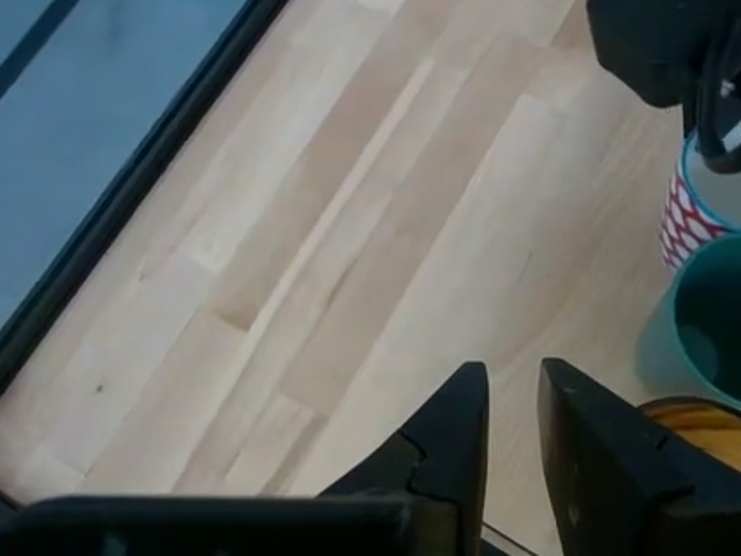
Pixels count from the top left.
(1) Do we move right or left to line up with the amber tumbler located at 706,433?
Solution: right
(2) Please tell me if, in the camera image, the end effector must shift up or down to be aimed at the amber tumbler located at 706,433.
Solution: down
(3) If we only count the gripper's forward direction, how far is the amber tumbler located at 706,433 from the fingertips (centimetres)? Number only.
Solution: 11.6
